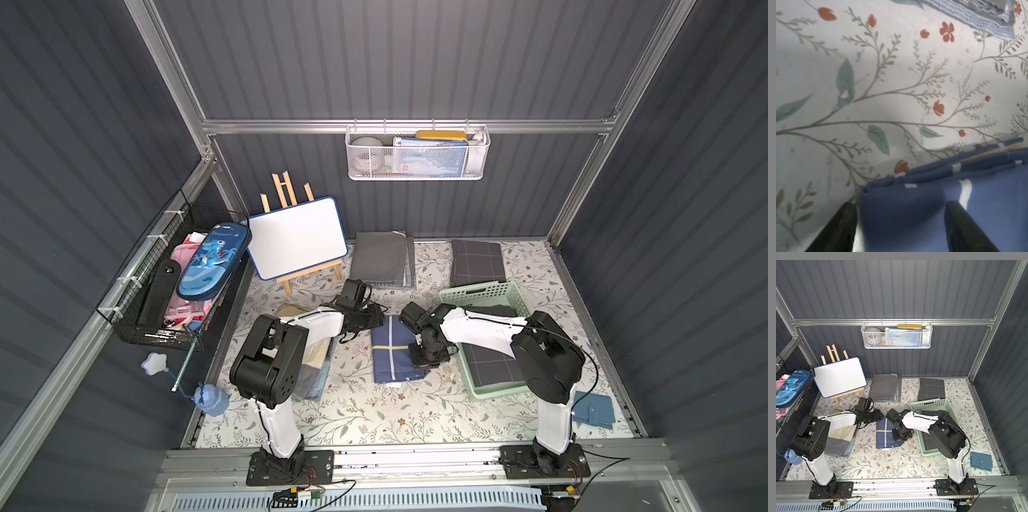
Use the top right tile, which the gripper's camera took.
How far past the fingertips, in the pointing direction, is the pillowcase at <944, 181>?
2.4 cm

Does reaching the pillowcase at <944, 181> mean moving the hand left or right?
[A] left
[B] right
B

